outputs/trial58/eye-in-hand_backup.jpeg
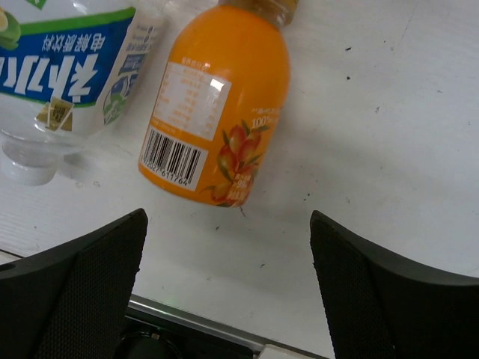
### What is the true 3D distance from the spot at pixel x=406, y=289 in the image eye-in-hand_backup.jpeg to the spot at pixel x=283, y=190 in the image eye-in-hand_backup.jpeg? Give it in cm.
About 15.5cm.

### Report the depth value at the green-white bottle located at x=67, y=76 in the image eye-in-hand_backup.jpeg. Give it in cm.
About 13.1cm.

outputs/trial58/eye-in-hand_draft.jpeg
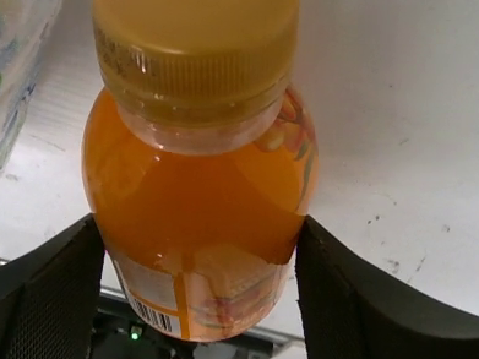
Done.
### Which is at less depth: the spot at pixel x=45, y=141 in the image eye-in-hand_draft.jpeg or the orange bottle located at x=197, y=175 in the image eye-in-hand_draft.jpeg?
The orange bottle located at x=197, y=175 in the image eye-in-hand_draft.jpeg.

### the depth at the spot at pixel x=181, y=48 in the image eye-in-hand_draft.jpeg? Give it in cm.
About 8.4cm.

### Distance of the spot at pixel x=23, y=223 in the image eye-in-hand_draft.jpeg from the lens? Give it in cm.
About 25.4cm.

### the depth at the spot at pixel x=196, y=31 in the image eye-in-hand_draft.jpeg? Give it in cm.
About 8.6cm.

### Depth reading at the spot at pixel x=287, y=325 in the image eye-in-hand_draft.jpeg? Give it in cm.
About 32.0cm.

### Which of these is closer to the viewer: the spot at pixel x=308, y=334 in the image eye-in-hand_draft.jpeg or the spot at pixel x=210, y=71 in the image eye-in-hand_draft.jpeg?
The spot at pixel x=210, y=71 in the image eye-in-hand_draft.jpeg.

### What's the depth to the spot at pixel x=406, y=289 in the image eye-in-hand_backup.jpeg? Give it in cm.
About 6.1cm.

